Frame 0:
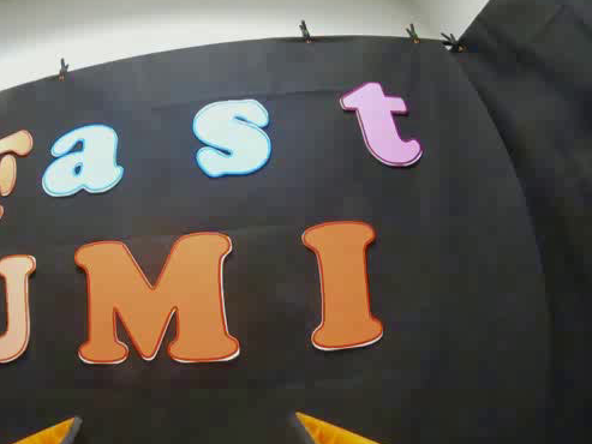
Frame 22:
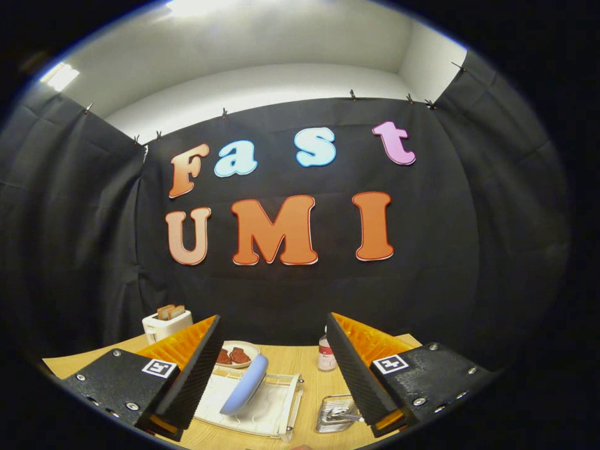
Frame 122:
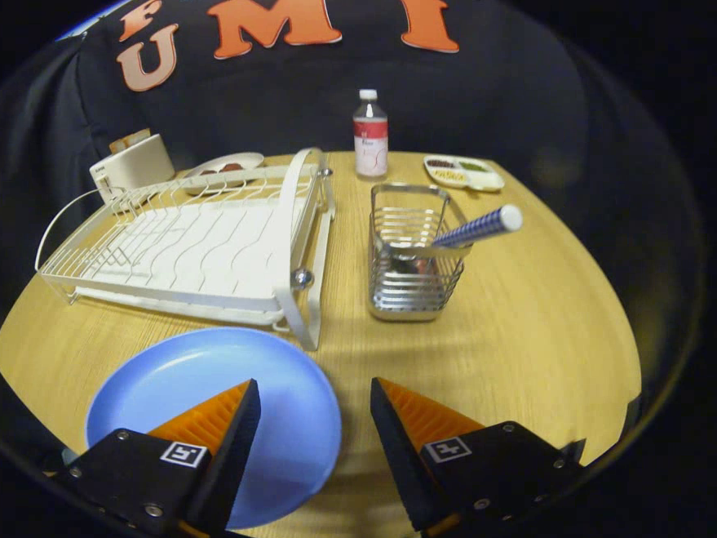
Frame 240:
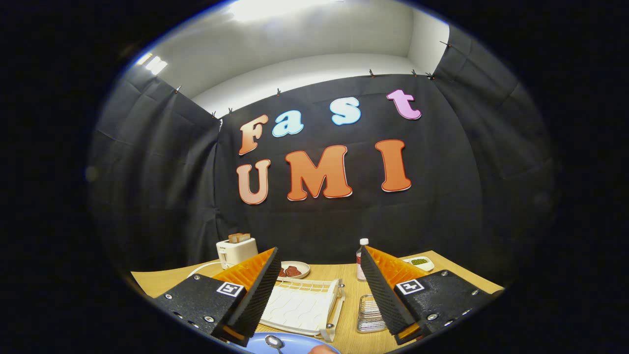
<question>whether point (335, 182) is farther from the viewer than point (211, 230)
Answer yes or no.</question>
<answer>No</answer>
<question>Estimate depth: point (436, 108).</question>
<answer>About 66.0cm</answer>
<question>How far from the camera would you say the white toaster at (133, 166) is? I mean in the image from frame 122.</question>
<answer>About 37.5cm</answer>
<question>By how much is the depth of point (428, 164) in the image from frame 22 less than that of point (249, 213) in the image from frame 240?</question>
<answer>15.6cm</answer>
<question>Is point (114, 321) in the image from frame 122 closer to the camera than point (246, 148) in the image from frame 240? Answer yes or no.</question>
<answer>Yes</answer>
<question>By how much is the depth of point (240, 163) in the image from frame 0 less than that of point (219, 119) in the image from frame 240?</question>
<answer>28.4cm</answer>
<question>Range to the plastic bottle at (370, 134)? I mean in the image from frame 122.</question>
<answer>About 38.0cm</answer>
